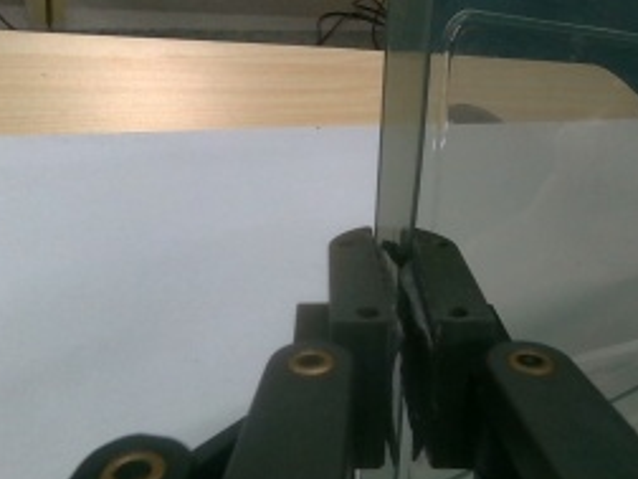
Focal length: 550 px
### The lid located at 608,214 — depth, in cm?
~17.3 cm

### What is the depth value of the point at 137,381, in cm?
~16.8 cm

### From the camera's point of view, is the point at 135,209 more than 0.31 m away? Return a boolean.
false

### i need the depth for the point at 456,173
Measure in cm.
~13.0 cm

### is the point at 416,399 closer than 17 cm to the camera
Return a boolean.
true

